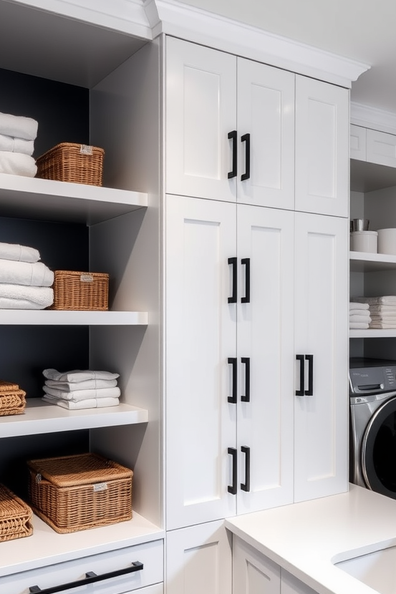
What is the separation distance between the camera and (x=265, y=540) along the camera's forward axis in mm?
1748

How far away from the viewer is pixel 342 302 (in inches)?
89.5

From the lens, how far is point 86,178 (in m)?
1.88

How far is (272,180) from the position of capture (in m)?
2.10

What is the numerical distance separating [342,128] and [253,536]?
1.56 m

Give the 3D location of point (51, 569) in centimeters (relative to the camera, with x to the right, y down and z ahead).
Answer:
(-43, 79, 156)

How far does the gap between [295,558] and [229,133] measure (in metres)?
1.38

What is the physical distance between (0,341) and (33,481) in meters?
0.52

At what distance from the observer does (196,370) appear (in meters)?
1.89

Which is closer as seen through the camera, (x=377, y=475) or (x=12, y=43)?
(x=12, y=43)

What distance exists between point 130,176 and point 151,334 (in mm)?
575

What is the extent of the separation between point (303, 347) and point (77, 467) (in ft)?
3.10

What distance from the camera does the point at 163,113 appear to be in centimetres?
188

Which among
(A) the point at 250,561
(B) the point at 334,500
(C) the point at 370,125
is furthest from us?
(C) the point at 370,125

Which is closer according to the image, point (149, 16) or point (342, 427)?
point (149, 16)

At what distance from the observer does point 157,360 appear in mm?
1849

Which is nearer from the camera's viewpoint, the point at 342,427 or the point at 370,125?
the point at 342,427

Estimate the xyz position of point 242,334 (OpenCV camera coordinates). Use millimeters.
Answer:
(156, 135, 1995)

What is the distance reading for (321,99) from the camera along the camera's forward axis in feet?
7.39

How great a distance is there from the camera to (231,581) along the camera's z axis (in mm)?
1920

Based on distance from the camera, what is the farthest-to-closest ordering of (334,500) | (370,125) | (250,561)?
1. (370,125)
2. (334,500)
3. (250,561)

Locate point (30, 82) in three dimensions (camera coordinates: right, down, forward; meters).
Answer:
(-0.63, -0.79, 2.18)

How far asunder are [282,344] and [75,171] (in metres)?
0.94
